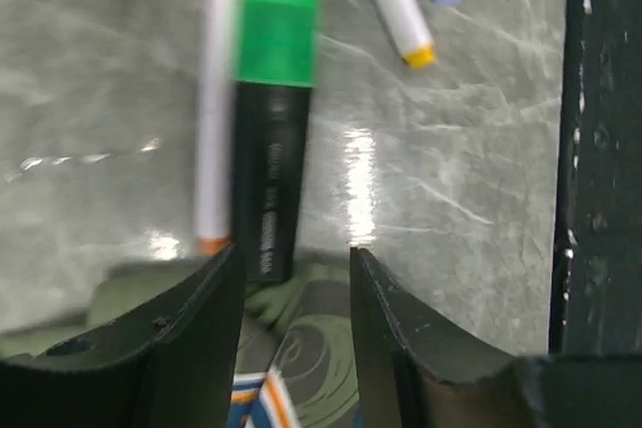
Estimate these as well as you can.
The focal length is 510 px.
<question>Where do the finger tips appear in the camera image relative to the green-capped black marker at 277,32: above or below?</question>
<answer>Below</answer>
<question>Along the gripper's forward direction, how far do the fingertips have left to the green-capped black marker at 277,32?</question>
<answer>About 2.7 in</answer>
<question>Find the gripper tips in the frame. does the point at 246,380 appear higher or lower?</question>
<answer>Lower</answer>
